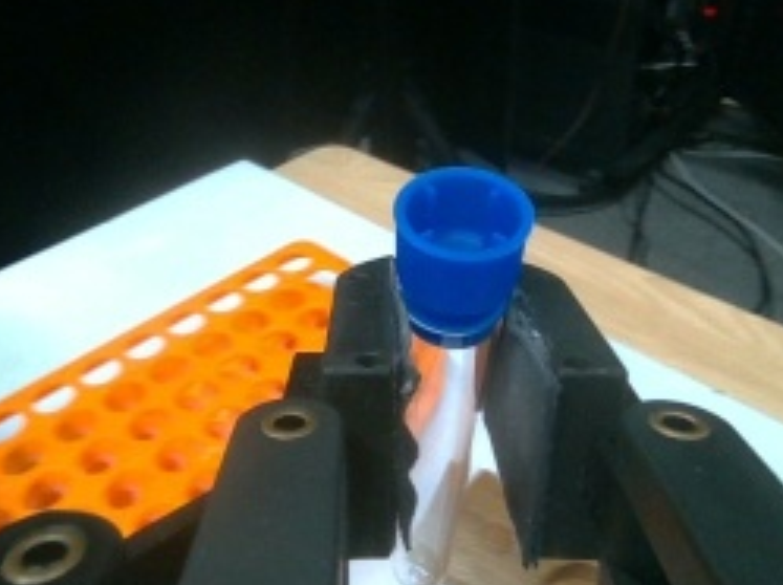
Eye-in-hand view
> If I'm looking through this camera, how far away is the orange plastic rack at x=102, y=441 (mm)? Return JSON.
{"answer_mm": 274}
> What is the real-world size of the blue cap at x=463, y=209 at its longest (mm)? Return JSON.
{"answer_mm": 22}
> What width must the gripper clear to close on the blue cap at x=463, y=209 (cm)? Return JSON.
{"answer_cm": 1.4}
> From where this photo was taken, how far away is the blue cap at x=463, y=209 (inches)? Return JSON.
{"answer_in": 3.3}
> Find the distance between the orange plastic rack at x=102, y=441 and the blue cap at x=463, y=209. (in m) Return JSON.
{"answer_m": 0.236}
